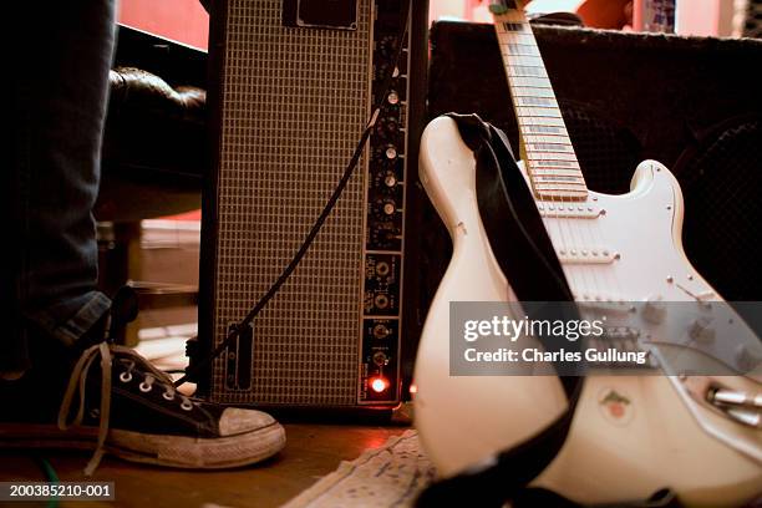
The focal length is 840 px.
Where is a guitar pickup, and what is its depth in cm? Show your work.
Location: (568, 211)
Edges: (537, 208), (600, 213)
Span in the image = √((600 − 537)² + (213 − 208)²) = 63 px
True span ≈ 7.4 cm
Depth = focal length × true span ÷ span in the image = 840 × 7.4 ÷ 63 = 98.7 cm
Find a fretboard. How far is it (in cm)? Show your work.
Location: (538, 111)
Edges: (508, 1), (563, 198)
Span in the image = √((563 − 508)² + (198 − 1)²) = 205 px
True span ≈ 26.3 cm
Depth = focal length × true span ÷ span in the image = 840 × 26.3 ÷ 205 = 107.8 cm
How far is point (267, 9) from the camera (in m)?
1.153
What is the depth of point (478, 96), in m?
1.306
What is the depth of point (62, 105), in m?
0.954
